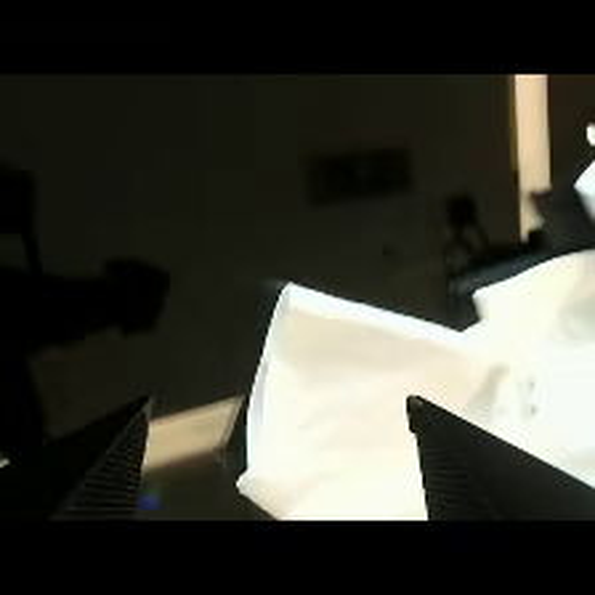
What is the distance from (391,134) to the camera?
31.6cm

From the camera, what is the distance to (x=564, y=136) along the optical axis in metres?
0.355

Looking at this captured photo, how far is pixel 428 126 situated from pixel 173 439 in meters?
0.200

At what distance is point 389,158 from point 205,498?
0.190 meters

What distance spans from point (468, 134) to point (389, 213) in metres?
0.062

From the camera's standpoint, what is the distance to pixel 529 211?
0.355 meters

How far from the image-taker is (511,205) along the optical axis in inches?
13.73

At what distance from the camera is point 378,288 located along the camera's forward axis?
1.071ft

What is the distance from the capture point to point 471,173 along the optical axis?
336mm

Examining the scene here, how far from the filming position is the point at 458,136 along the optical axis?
33.0 centimetres

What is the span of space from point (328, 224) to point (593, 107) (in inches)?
6.91

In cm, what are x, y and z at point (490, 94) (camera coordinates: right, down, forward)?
(11.1, -11.2, 33.3)

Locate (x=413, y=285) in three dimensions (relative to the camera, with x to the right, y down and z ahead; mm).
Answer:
(71, -12, 334)

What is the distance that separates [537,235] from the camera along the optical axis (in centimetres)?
35.8

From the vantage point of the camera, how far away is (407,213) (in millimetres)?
326

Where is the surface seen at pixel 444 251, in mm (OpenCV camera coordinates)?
(89, -30, 338)

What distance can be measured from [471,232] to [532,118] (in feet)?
0.233

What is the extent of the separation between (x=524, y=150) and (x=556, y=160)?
0.023 metres
